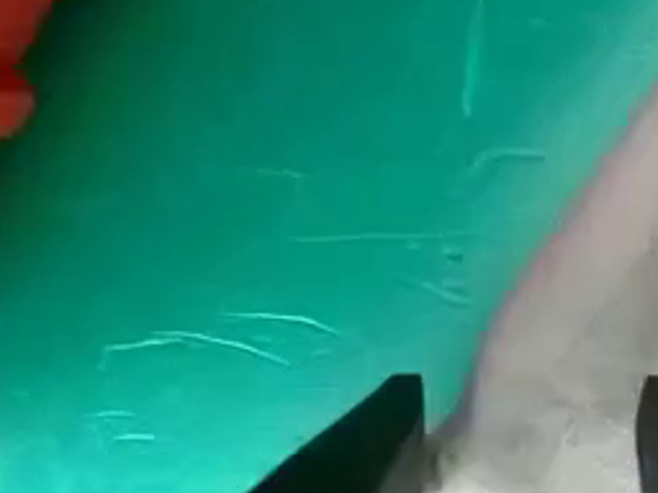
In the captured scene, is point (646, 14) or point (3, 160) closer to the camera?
point (646, 14)

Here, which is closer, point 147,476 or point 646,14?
point 646,14

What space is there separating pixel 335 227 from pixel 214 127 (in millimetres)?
27

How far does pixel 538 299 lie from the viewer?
123mm

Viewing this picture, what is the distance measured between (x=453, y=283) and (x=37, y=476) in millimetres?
93

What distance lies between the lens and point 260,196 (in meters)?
0.141

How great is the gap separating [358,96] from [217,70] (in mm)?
25

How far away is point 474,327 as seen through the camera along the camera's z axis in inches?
5.05

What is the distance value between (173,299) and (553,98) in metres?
0.074

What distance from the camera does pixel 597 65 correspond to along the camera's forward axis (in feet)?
0.383

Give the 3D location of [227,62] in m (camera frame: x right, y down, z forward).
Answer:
(-0.016, -0.030, 0.140)

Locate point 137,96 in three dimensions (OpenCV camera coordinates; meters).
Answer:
(-0.032, -0.026, 0.147)

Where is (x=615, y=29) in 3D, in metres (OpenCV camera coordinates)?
(0.041, -0.031, 0.115)

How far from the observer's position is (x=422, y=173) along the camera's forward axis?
12.9 centimetres

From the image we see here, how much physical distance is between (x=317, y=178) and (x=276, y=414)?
4.1 cm

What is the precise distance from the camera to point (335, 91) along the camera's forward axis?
5.25 inches

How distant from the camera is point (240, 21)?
0.453 feet

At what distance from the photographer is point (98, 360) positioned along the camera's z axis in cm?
15.8

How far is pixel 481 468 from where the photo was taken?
129 millimetres

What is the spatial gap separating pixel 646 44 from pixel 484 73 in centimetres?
2.4
